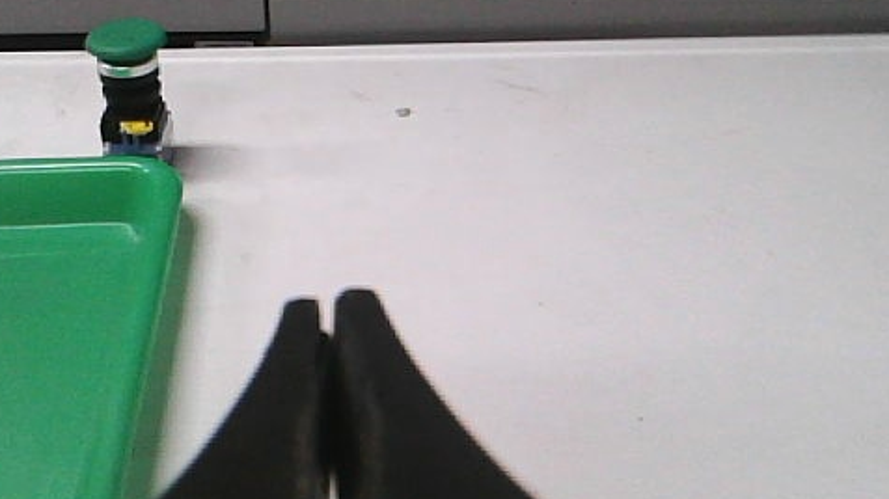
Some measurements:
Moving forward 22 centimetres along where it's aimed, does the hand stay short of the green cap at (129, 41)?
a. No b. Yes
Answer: b
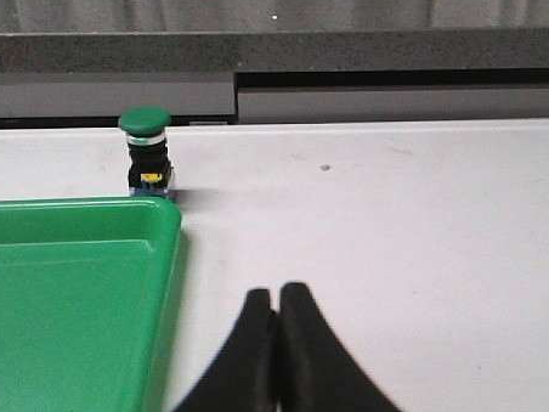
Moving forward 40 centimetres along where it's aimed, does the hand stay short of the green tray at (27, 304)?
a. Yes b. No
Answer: b
